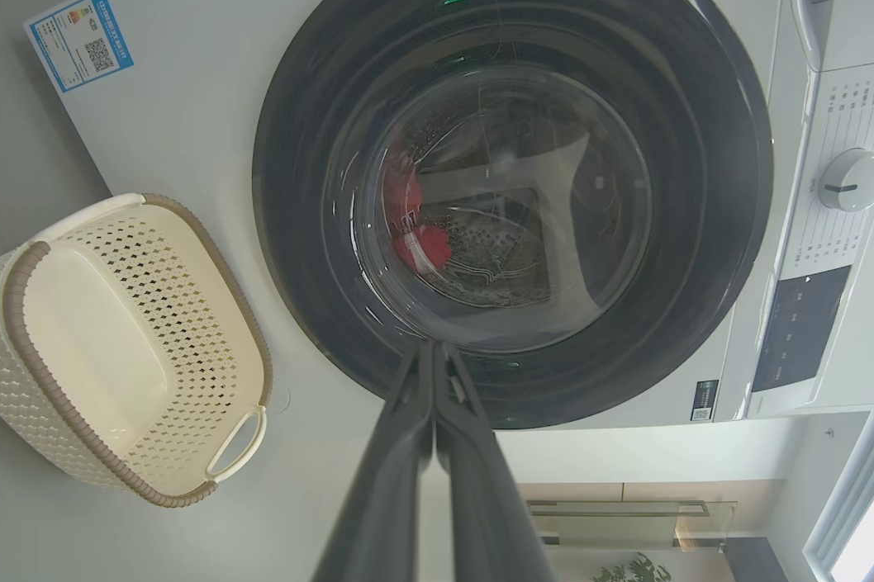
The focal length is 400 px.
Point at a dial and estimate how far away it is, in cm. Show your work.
Pixel: (852, 181)
Endpoints: (844, 210), (864, 148)
Apparent size = √((864 − 844)² + (210 − 148)²) = 65 px
Actual size ≈ 4.9 cm
Distance from the camera = focal length × actual size ÷ apparent size = 400 × 4.9 ÷ 65 = 30.2 cm
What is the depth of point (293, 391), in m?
0.530
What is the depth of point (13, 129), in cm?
37.8
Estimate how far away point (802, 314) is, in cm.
37.1
